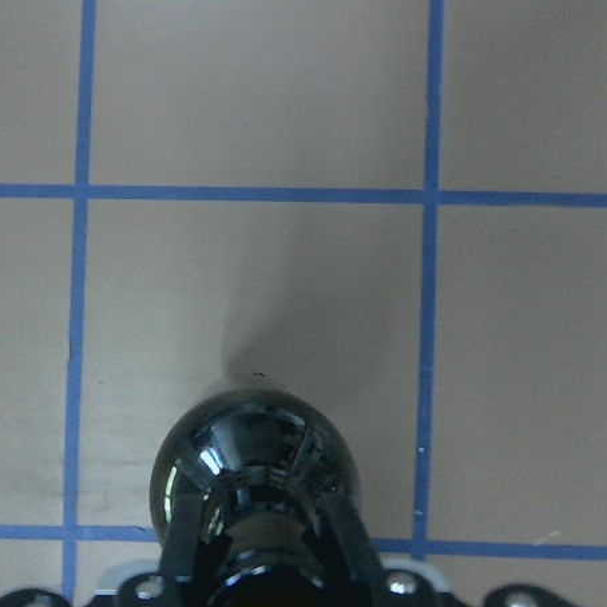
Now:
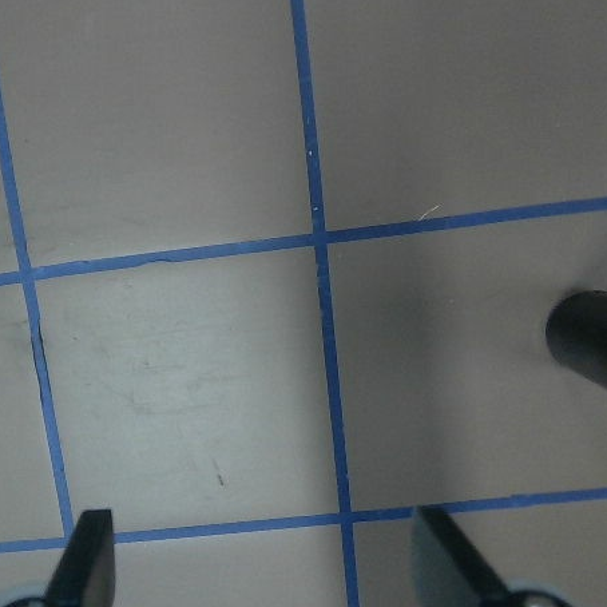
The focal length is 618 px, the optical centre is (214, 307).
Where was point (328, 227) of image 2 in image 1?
[430, 536]
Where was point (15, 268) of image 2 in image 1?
[58, 522]
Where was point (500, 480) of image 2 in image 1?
out of view
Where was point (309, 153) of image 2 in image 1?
[419, 449]
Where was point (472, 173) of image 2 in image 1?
[601, 501]
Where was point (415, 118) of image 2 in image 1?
[543, 430]
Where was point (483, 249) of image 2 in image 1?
[604, 589]
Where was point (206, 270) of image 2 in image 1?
hidden
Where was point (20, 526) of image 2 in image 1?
out of view
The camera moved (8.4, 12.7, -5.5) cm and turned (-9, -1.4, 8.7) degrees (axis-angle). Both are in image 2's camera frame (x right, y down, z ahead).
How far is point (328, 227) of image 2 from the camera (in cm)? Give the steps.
Match in image 1: (430, 536)
Lens distortion: small
Without the rotation = (430, 536) rotated by (9, 1.4, -8.7) degrees = (462, 398)
Parallax in y = 398 − 227 = 171 px
Pixels from centre = 398 − 307 = 91 px
Depth = (focal length × move down − pixels from centre × move ahead) ÷ parallax = (618 × 12.7 − 91 × (-5.5)) ÷ 171 = (7848.6 − (-500.5)) ÷ 171 = 8349.1 ÷ 171 = 48.8 cm
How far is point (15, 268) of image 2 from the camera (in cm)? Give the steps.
Match in image 1: (58, 522)
Lens distortion: small
Without the rotation = (58, 522) rotated by (9, 1.4, -8.7) degrees = (106, 436)
Parallax in y = 436 − 268 = 168 px
Pixels from centre = 436 − 307 = 129 px
Depth = (focal length × move down − pixels from centre × move ahead) ÷ parallax = (618 × 12.7 − 129 × (-5.5)) ÷ 168 = (7848.6 − (-709.5)) ÷ 168 = 8558.1 ÷ 168 = 50.9 cm
